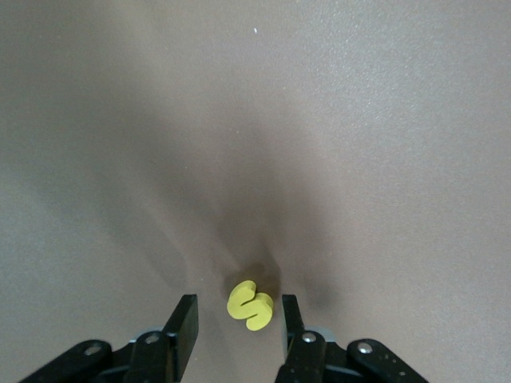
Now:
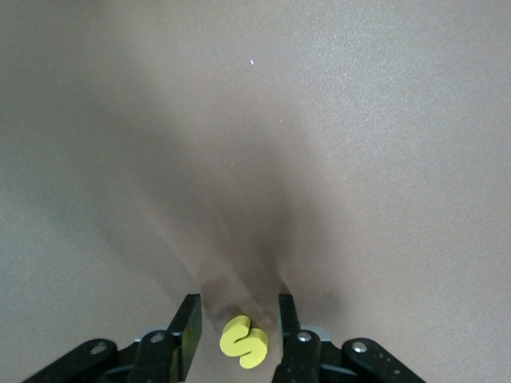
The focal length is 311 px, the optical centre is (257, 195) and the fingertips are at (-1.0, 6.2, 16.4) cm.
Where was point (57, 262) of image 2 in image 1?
[56, 244]
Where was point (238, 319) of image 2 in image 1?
[244, 284]
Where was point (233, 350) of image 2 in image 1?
[240, 313]
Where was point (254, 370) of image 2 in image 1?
[260, 332]
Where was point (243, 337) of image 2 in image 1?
[250, 300]
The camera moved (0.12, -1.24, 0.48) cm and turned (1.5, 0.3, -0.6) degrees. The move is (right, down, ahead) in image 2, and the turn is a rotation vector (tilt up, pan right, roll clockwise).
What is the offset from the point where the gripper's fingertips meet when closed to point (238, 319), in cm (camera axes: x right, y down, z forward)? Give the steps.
In image 1: (244, 284)
Lens distortion: small
Corrected for the turn = (244, 284) rotated by (-1.5, -0.3, 0.6) degrees = (241, 293)
Parallax in y = 293 − 319 = -26 px
Pixels from centre = 293 − 195 = 98 px
Depth = (focal length × move down − pixels from centre × move ahead) ÷ parallax = (311 × (-1.24) − 98 × 0.48) ÷ (-26) = (-385.64 − 47.04) ÷ (-26) = -432.68 ÷ (-26) = 16.6 cm
Right of the camera = (x − centre x) × depth ÷ focal length = (238 − 257) × 16.6 ÷ 311 = -1.0 cm
Down from the camera = (y − centre y) × depth ÷ focal length = (319 − 195) × 16.6 ÷ 311 = 6.6 cm
From the fingertips = (right, down, depth) − fingertips = (-1.0, 6.6, 16.6) − (-1.0, 6.2, 16.4) = (0.0, 0.4, 0.2) cm
Between the fingers? yes
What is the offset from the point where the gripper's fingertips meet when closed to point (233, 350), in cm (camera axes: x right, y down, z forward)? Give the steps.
In image 1: (240, 313)
Lens distortion: small
Corrected for the turn = (240, 313) rotated by (-1.5, -0.3, 0.6) degrees = (237, 322)
Parallax in y = 322 − 350 = -28 px
Pixels from centre = 322 − 195 = 127 px
Depth = (focal length × move down − pixels from centre × move ahead) ÷ parallax = (311 × (-1.24) − 127 × 0.48) ÷ (-28) = (-385.64 − 60.96) ÷ (-28) = -446.6 ÷ (-28) = 16.0 cm
Right of the camera = (x − centre x) × depth ÷ focal length = (233 − 257) × 16.0 ÷ 311 = -1.2 cm
Down from the camera = (y − centre y) × depth ÷ focal length = (350 − 195) × 16.0 ÷ 311 = 8.0 cm
From the fingertips = (right, down, depth) − fingertips = (-1.2, 8.0, 16.0) − (-1.0, 6.2, 16.4) = (-0.2, 1.8, -0.4) cm
Between the fingers? no
